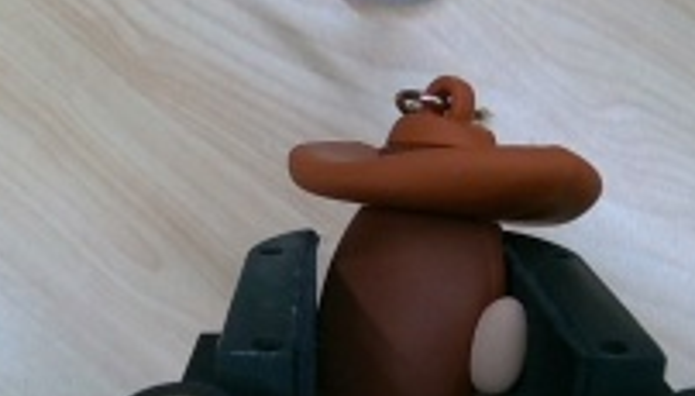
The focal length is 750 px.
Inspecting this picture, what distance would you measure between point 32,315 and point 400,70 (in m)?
0.17

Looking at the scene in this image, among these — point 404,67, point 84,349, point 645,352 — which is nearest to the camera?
point 645,352

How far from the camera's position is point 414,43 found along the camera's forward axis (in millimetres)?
296

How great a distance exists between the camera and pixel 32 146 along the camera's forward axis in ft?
0.93

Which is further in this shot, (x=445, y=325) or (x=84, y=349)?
(x=84, y=349)

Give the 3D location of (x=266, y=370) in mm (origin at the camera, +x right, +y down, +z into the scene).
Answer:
(-8, 17, 73)

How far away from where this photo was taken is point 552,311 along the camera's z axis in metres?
0.08

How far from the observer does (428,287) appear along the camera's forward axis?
8.7 centimetres

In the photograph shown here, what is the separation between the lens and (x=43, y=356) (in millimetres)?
269

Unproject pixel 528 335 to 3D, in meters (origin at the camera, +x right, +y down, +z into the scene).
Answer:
(0.021, 0.016, 0.086)

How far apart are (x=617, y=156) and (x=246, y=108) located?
14.3 cm

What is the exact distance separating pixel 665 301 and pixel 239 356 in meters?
0.25

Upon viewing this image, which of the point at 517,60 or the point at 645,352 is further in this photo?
the point at 517,60

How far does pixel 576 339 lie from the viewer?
0.246 feet

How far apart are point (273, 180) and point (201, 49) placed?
0.06 metres

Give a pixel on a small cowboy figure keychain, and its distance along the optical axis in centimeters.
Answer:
[418, 321], 8.6 centimeters

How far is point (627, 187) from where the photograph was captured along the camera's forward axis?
0.29 metres

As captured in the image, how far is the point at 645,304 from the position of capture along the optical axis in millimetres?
280
